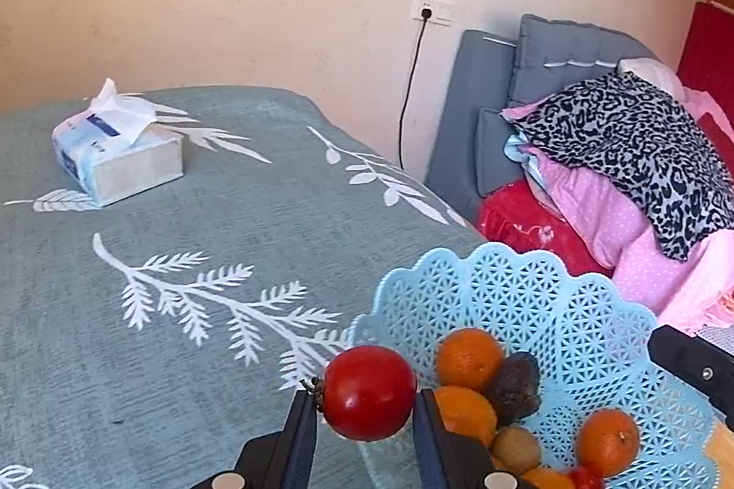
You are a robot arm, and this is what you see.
**Question:** If the only one of the red tomato at (369, 401) and the small brown fruit at (515, 449) left unmoved is the one nearest the lens, is the red tomato at (369, 401) left unmoved?
**Answer:** yes

**Question:** Would someone who claims the tissue box at (116, 159) lies right of the image centre be mistaken?
**Answer:** yes

**Question:** Working rightmost-first in the camera view, which should be grasped before the other, the small brown fruit at (515, 449) or the red tomato at (369, 401)?
**Answer:** the small brown fruit

**Question:** To move the tissue box at (116, 159) closer to the middle of the picture, which way would it have to go, right or left?
**Answer:** right

**Question:** After releasing the small brown fruit at (515, 449), which way in the camera image should the wrist move to get to the red tomato at (369, 401), left or right?
**Answer:** left

**Question:** Suppose a person claims the small brown fruit at (515, 449) is farther from the lens than the red tomato at (369, 401). Is that person wrong or right?
**Answer:** right

